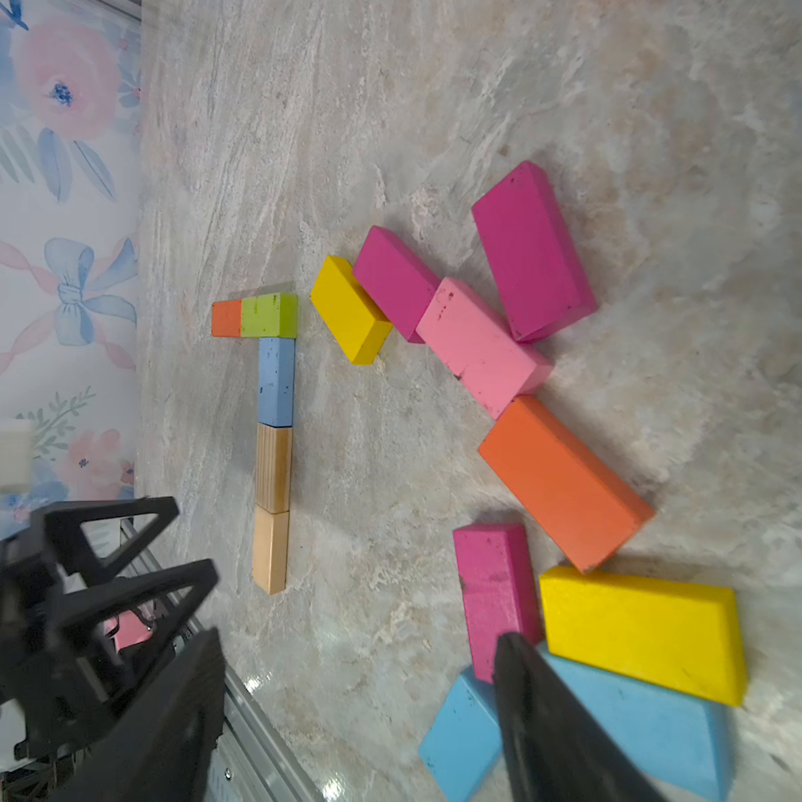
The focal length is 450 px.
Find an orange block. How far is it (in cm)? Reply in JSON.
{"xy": [578, 499], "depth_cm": 16.2}
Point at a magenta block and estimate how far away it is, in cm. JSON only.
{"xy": [547, 299], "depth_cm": 17.0}
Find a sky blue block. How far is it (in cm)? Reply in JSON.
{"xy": [462, 742], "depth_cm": 20.3}
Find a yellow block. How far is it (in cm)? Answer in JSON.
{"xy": [654, 630], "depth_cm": 14.5}
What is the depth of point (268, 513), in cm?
33.8
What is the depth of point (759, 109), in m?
0.136
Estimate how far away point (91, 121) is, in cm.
64.8
